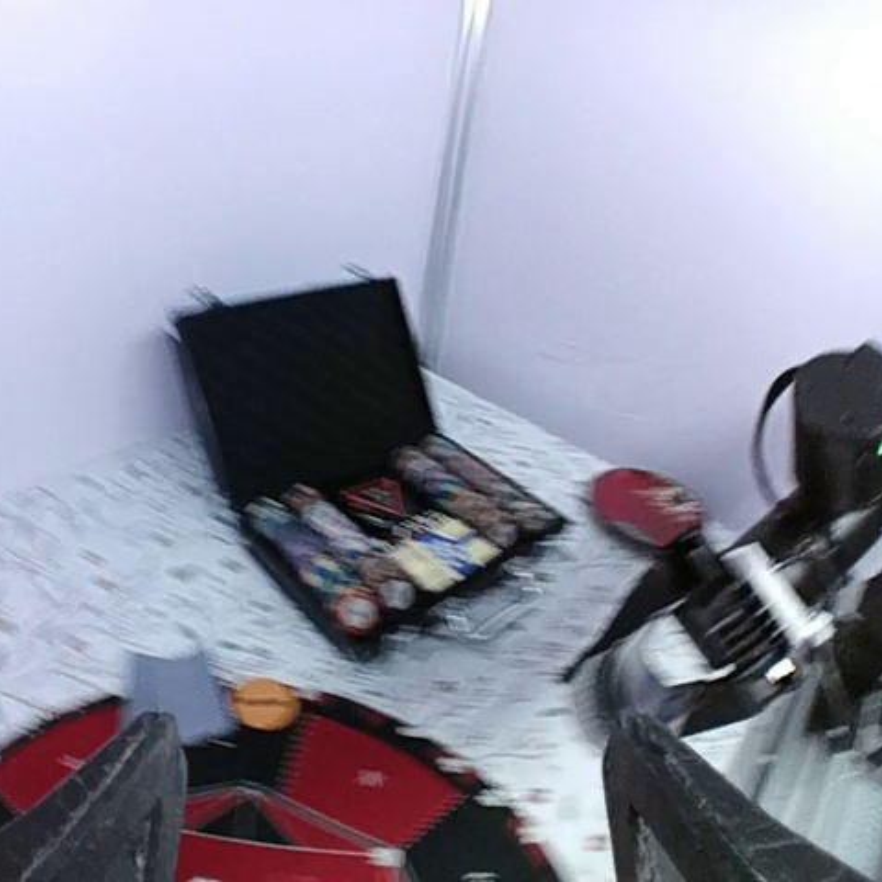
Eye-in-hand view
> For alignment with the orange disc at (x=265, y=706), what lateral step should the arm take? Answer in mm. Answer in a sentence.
For the fingers to line up with the orange disc at (x=265, y=706), the hand should shift 102 mm to the left.
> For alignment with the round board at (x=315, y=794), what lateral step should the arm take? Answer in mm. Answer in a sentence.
For the fingers to line up with the round board at (x=315, y=794), the hand should shift 57 mm to the left.
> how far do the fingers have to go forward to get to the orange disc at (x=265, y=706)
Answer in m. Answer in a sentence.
The orange disc at (x=265, y=706) lies ahead of the gripper tips, along the gripper axis, by 0.254 m.
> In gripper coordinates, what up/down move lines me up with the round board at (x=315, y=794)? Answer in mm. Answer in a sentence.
The TCP, moving up or down in the gripper's own frame to center on the round board at (x=315, y=794), needs to go 318 mm down.
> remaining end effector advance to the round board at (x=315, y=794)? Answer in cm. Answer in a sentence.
Along the gripper's pointing direction, the round board at (x=315, y=794) lies ahead of the fingertips by 18.4 cm.
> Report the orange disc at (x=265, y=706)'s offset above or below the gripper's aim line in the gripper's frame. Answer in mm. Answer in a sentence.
For the arm to point straight at the orange disc at (x=265, y=706), its up/down shift in gripper coordinates is 301 mm down.
